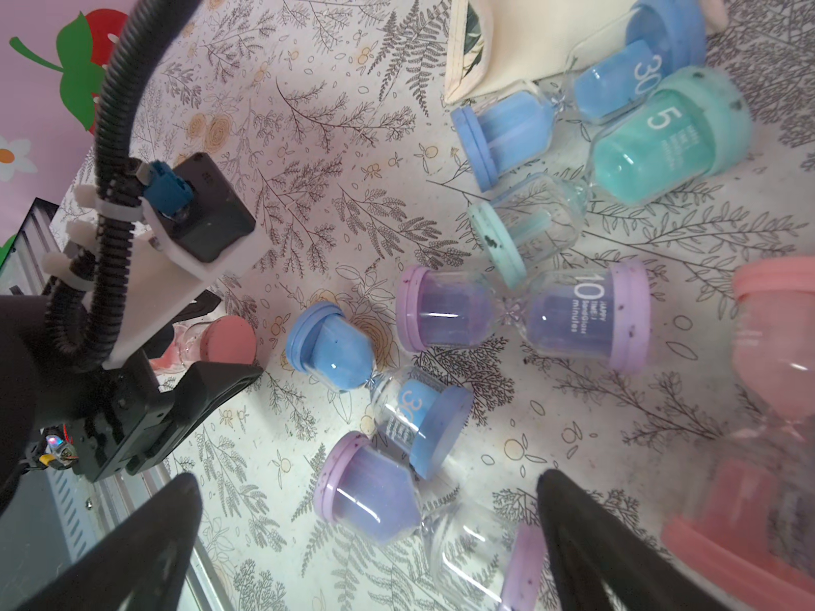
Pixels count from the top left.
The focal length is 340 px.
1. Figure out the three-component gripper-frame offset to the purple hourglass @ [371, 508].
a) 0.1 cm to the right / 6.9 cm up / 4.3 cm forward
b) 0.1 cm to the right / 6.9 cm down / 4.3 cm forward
b
